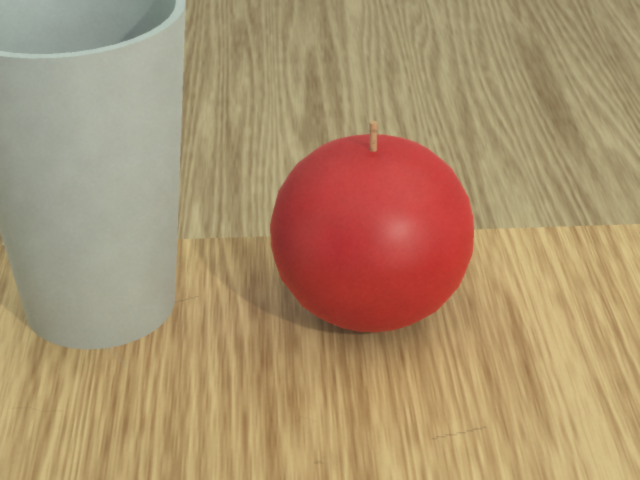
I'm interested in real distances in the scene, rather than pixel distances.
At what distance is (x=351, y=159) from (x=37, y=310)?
0.119 metres

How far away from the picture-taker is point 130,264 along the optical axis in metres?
0.418

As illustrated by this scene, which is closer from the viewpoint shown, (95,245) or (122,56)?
(122,56)

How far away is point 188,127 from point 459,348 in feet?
6.296

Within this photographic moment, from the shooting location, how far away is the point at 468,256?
42.5cm

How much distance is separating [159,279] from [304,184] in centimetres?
6.2

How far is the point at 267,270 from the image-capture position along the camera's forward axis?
0.474m

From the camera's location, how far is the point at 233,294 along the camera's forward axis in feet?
1.514

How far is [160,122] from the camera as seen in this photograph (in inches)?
15.64

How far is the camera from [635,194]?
2100mm

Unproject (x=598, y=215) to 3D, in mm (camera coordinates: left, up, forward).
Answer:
(-450, 40, 2046)

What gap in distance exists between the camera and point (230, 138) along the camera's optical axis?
2278mm

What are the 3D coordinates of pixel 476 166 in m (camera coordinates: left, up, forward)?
(-0.270, 0.127, 2.184)

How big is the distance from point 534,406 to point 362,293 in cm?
6.6

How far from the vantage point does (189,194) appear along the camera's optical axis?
211.4 cm

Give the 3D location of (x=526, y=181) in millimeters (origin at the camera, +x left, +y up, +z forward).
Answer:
(-349, 99, 2139)

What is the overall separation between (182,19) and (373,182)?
0.079 meters

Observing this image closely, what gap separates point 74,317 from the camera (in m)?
0.426

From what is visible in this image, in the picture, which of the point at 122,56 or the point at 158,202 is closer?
the point at 122,56

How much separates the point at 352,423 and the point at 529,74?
2160mm
